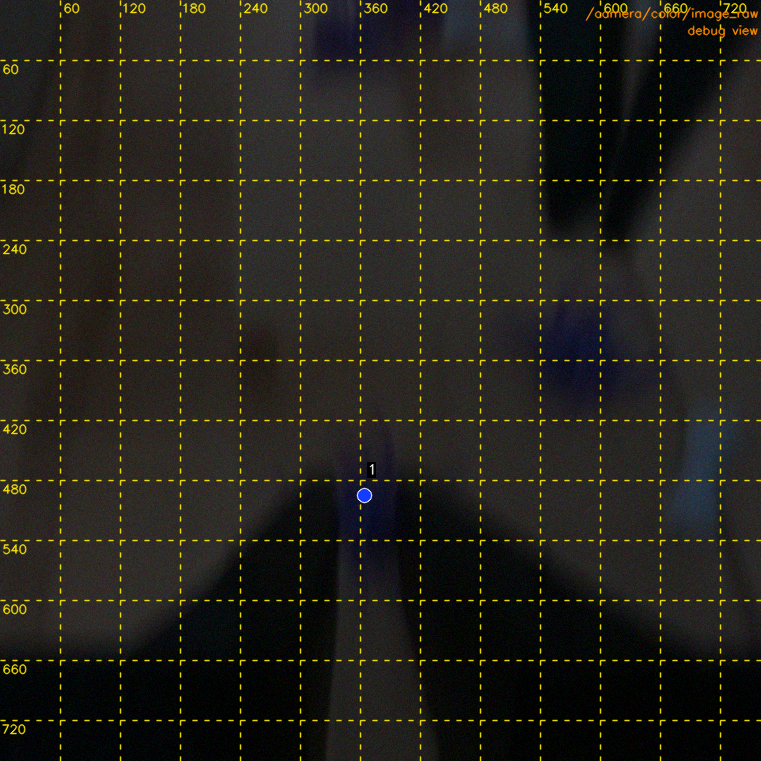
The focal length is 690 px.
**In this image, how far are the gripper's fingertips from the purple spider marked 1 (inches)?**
0.7 inches

